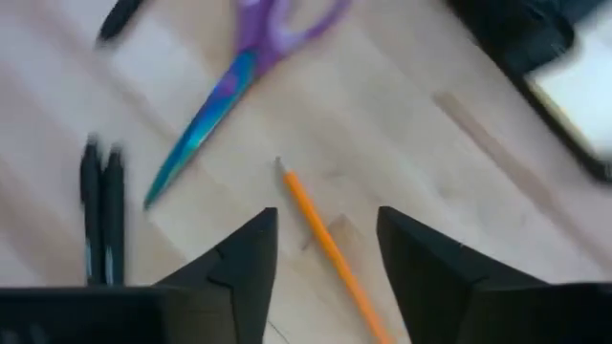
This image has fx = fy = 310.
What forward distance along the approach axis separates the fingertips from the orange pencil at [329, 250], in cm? 6.1 cm
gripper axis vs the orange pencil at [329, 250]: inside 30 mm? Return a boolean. false
